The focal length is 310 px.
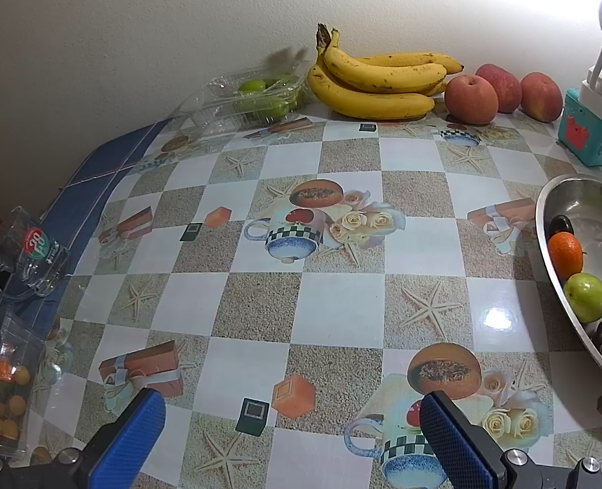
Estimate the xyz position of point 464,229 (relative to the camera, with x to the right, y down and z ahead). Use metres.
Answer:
(0.143, -0.019, 0.245)

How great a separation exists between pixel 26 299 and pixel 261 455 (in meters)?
0.45

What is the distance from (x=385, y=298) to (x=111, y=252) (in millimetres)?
319

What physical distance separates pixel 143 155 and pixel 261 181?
284 mm

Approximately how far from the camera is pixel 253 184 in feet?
1.11

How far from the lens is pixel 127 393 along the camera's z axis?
210mm

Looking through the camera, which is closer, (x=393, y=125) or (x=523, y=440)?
(x=523, y=440)

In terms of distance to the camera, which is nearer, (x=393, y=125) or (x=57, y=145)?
(x=393, y=125)

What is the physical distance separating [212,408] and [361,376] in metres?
0.11

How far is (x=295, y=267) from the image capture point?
0.841ft

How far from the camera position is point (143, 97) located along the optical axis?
20.80 inches

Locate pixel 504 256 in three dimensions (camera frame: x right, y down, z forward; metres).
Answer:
(0.172, 0.003, 0.221)

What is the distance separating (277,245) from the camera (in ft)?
0.90

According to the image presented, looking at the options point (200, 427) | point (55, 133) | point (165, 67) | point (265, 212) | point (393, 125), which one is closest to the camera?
point (200, 427)

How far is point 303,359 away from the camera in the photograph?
20.3 cm

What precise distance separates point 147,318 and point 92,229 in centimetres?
22.7

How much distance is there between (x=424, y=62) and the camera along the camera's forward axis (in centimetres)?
35.3

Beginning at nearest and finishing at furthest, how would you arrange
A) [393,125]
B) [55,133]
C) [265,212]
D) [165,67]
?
1. [265,212]
2. [393,125]
3. [165,67]
4. [55,133]

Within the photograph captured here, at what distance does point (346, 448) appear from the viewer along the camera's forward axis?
0.16m

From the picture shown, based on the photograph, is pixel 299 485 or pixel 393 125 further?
pixel 393 125

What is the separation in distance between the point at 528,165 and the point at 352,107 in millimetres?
227

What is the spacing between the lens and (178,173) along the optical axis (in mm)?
385

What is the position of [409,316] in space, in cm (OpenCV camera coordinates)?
(7.8, 4.9, 20.7)
